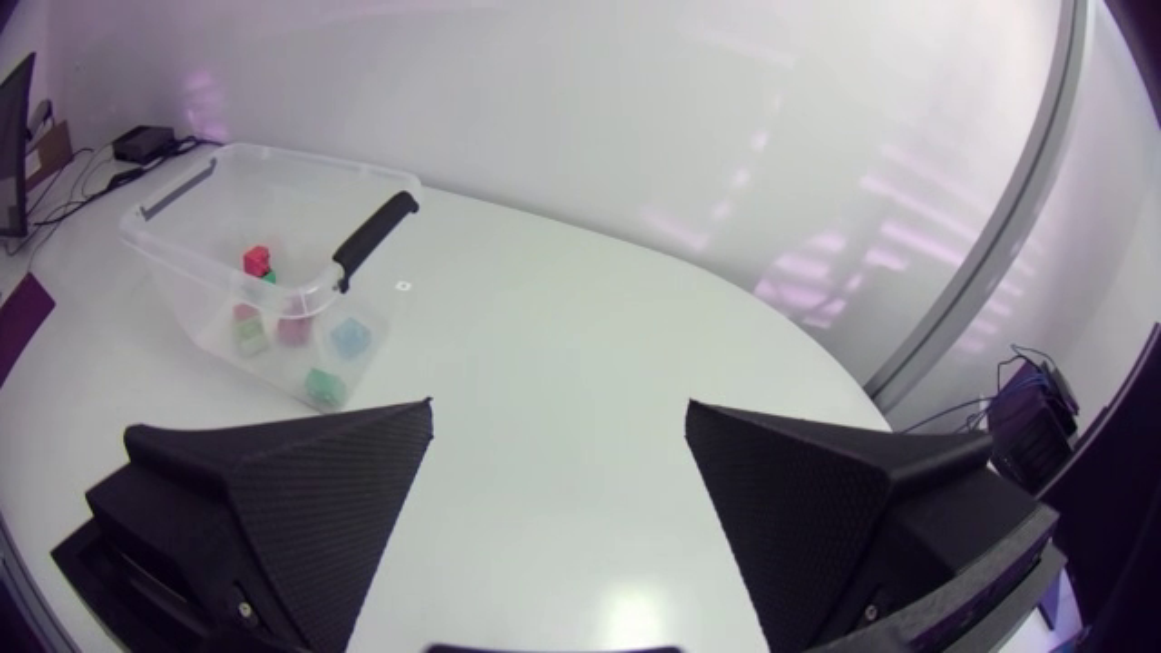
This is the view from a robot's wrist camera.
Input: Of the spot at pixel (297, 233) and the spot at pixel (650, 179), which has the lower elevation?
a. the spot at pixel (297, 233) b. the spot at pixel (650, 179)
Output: a.
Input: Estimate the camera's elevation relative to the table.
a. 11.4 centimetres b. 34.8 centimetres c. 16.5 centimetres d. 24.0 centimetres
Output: b.
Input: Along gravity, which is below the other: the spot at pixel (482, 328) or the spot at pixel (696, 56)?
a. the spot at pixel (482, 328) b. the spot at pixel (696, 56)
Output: a.
